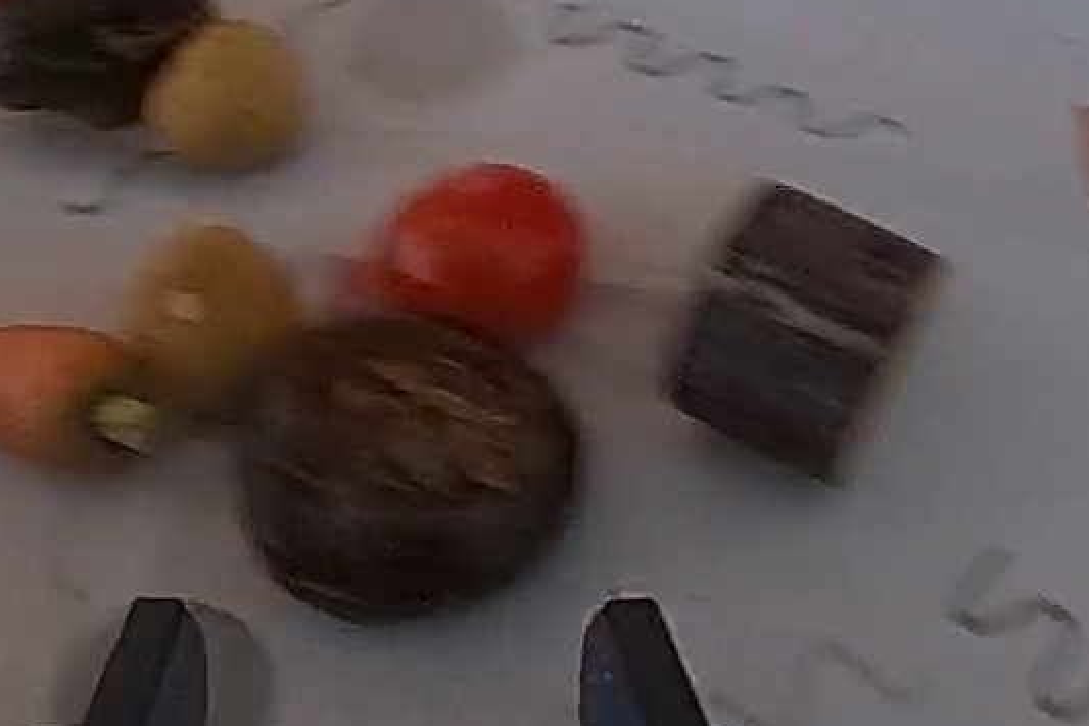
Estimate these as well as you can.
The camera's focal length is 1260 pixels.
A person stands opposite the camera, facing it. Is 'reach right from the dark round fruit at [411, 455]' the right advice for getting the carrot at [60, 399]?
yes
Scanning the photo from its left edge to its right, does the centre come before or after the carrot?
after
